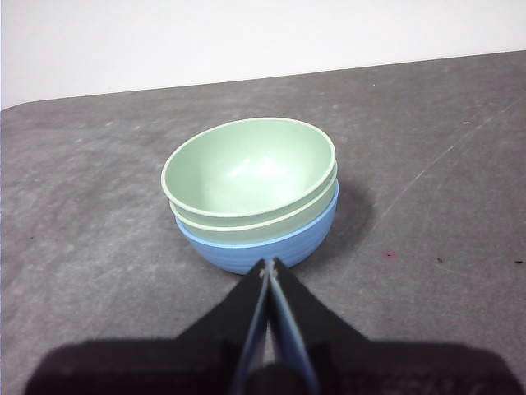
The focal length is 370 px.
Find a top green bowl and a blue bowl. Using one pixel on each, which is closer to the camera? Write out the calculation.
Top green bowl: at (245, 172), depth ≈ 37.2 cm
Blue bowl: at (292, 247), depth ≈ 26.4 cm
Compare the depths: 26.4 < 37.2
Answer: blue bowl
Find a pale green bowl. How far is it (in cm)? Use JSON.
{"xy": [285, 224], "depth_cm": 25.1}
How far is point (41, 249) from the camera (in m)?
0.39
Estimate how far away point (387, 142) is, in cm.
44.9
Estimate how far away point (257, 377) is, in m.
0.09
